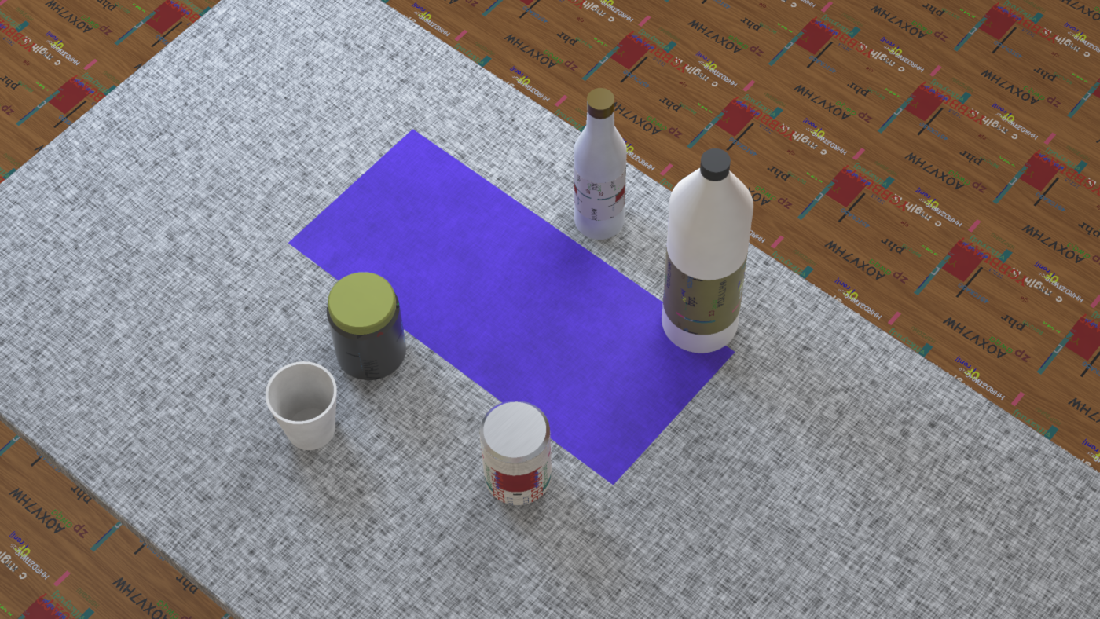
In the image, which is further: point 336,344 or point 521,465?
point 336,344

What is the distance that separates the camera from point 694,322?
206.6 cm

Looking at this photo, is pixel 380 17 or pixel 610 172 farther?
pixel 380 17

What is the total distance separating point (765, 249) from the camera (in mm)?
3115

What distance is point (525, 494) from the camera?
6.557ft

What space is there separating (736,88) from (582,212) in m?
1.196

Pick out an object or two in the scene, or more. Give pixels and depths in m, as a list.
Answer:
- can (516,452): 1.934 m
- cup (304,404): 2.080 m

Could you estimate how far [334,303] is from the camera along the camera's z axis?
2.029m

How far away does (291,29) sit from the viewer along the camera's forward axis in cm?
238.3

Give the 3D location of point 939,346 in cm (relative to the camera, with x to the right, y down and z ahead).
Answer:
(63.1, 5.9, 301.1)

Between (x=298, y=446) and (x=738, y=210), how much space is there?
556 millimetres

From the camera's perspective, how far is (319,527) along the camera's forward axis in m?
2.014

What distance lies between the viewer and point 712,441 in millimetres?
2061

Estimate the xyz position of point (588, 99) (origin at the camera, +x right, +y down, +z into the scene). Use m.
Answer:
(0.042, -0.229, 2.023)

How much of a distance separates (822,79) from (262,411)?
1.548 m

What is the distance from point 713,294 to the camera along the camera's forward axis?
2.014 metres

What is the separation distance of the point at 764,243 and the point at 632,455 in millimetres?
1136

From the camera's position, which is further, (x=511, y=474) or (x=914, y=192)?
(x=914, y=192)
